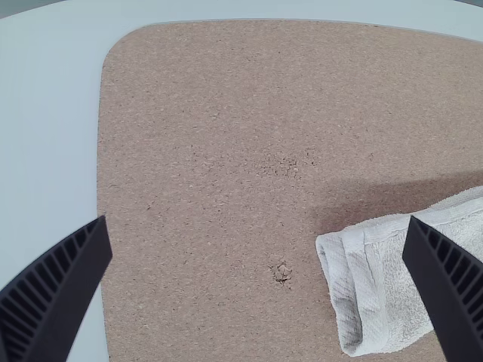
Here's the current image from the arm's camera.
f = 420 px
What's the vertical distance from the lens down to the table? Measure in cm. Roughly 27.0 centimeters.
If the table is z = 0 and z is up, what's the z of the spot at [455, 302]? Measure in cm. Roughly 18.0 centimeters.
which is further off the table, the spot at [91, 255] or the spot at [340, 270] The spot at [91, 255].
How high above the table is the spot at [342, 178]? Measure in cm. Roughly 0.0 centimeters.
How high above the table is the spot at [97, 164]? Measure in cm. Roughly 0.0 centimeters.
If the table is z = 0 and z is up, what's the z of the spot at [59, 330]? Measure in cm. Roughly 17.2 centimeters.
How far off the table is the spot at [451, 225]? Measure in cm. Roughly 4.2 centimeters.
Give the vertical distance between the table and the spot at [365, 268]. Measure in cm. Roughly 3.9 centimeters.
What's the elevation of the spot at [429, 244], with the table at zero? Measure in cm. Roughly 16.0 centimeters.
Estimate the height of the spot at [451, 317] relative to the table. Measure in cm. Roughly 17.7 centimeters.
